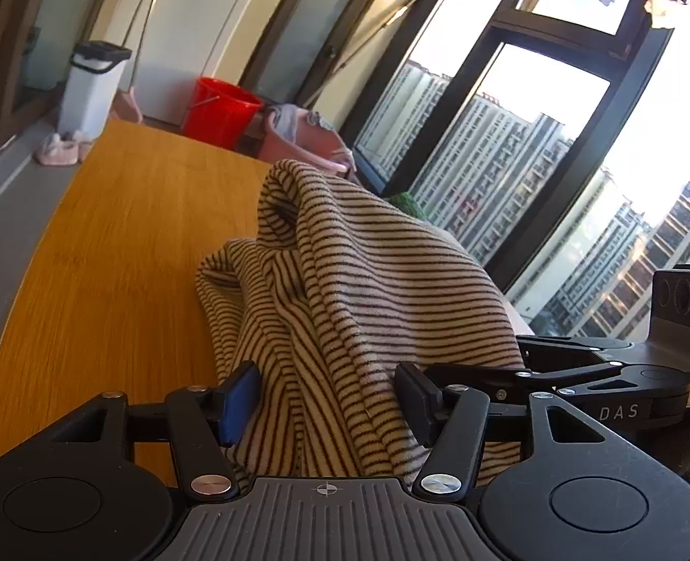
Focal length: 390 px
How far is point [185, 64] from me, looking through this camera?
a. 2.224 m
b. 1.568 m
Answer: b
I need to know which of point [178, 377] and point [59, 212] is farther from the camera.
a. point [59, 212]
b. point [178, 377]
Answer: a
At what distance from the camera does point [338, 279] appear?
a. 0.139 m
b. 0.088 m
Answer: a
Depth-wise, which is further back, point [81, 49] or point [500, 63]?
a. point [81, 49]
b. point [500, 63]
Answer: b
So is point [260, 47] further from the camera than 1 m, would you say?
a. No
b. Yes
Answer: b
Point [59, 212] to point [260, 47], how far?
a. 1.187 m
b. 0.752 m
c. 1.876 m
d. 0.476 m
Answer: c
